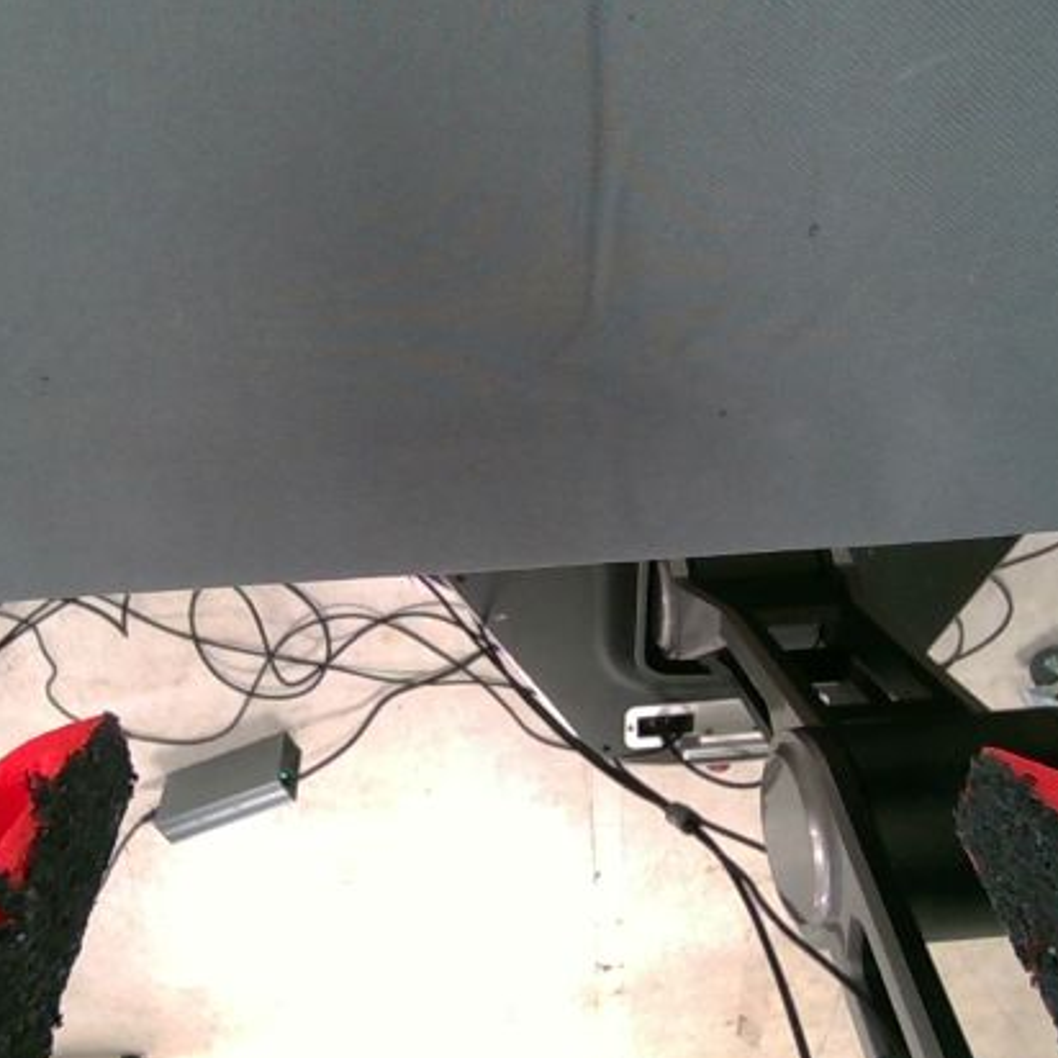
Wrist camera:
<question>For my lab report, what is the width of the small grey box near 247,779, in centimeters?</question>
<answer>The small grey box near 247,779 is roughly 10 cm across.</answer>
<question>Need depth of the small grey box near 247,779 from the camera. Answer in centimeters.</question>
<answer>The range from the camera to the small grey box near 247,779 is 141 cm.</answer>
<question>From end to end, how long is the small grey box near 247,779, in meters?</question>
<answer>The estimated length of the small grey box near 247,779 is 0.22 m.</answer>
